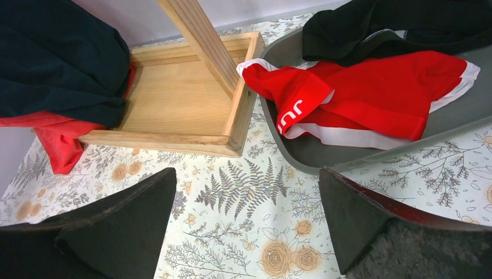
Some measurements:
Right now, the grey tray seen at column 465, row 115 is 34.2 centimeters from the gripper tips.
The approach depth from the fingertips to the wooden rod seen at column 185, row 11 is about 23.5 centimeters.
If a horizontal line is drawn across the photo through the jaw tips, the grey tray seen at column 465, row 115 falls above it.
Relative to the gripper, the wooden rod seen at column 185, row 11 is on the left.
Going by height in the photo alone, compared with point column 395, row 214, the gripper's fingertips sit higher.
